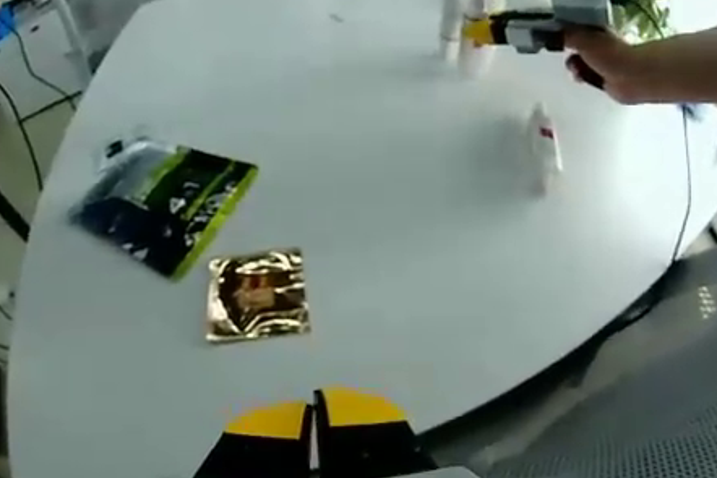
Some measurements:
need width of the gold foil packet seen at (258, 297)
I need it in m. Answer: About 0.065 metres.
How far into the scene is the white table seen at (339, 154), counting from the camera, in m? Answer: About 0.291 metres.
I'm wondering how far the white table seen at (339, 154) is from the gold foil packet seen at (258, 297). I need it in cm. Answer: About 14.4 centimetres.
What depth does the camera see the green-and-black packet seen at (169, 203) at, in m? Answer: About 0.265 metres.
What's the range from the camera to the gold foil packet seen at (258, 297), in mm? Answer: About 216 millimetres.
